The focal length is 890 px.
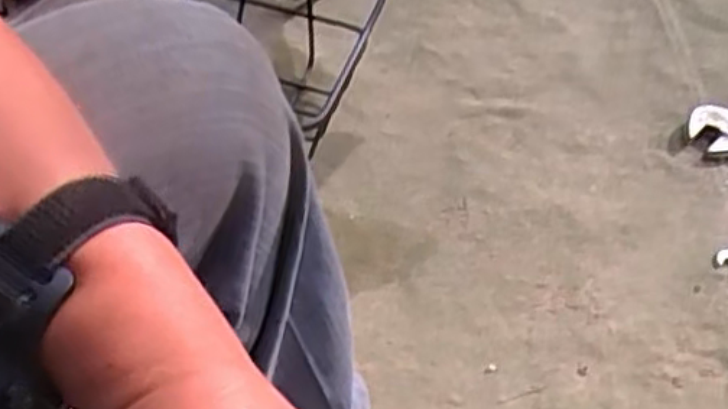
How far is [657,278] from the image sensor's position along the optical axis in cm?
89.1

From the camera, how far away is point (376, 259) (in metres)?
0.895

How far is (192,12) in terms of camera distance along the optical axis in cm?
38.8

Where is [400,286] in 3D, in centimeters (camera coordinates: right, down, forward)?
(3.5, 8.3, 88.3)

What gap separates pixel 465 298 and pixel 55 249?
2.137 ft

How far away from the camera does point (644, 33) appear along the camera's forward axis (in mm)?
1069

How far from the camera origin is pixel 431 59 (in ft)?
3.477

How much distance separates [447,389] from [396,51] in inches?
17.16

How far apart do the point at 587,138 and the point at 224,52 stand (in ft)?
2.248

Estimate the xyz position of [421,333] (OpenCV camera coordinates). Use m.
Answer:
(0.054, 0.124, 0.852)

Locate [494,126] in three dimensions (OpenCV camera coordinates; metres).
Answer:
(0.142, -0.083, 1.008)

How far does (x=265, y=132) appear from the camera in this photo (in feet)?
1.294

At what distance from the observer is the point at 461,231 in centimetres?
92.9

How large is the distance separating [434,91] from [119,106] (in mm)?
714

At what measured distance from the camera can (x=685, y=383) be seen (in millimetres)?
826

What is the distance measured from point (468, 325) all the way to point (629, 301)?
0.158m

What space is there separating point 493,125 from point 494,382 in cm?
31.0

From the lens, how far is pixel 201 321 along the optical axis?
260 mm
